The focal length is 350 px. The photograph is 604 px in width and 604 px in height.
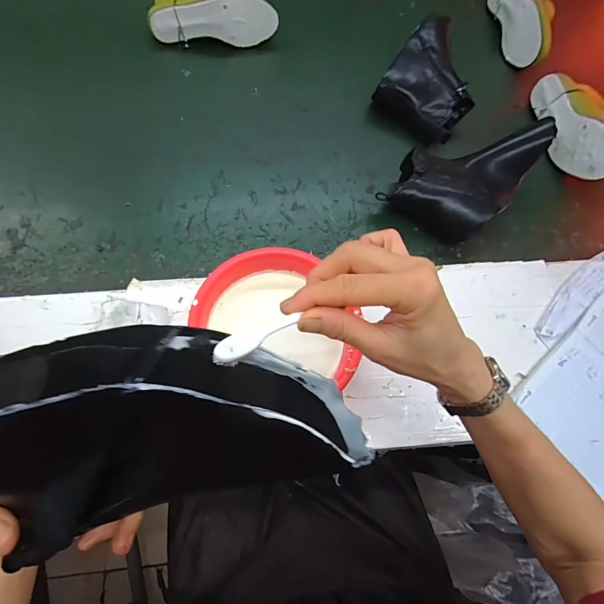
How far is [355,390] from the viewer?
1.459 feet

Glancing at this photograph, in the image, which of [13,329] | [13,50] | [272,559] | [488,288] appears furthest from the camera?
[13,50]

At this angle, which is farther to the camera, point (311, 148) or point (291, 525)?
point (311, 148)

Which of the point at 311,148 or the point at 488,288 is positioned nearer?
the point at 488,288

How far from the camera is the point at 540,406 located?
45.7 centimetres

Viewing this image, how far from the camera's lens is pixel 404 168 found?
59.7 centimetres

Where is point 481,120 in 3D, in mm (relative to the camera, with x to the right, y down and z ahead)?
(384, -387, 826)

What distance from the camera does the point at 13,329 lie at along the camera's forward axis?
1.347 feet

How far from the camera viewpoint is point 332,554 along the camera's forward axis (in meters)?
0.37

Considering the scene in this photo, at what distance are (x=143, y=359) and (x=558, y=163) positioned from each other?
76.1 centimetres

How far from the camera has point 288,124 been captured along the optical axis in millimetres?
647

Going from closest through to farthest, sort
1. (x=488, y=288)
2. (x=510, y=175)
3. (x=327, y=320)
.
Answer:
1. (x=327, y=320)
2. (x=488, y=288)
3. (x=510, y=175)

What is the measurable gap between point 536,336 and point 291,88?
0.58 m

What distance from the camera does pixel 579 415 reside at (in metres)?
0.46

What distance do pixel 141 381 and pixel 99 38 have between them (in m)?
0.81

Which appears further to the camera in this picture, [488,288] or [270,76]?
[270,76]

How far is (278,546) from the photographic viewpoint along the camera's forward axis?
387 millimetres

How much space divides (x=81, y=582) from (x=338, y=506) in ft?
3.23

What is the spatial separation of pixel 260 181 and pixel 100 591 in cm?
118.7

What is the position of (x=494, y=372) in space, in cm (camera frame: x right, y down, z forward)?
(14.2, 5.4, 26.8)

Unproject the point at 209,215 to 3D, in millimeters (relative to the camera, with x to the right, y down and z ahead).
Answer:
(-149, -135, 558)

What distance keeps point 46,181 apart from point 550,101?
874mm

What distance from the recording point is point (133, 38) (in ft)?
2.27
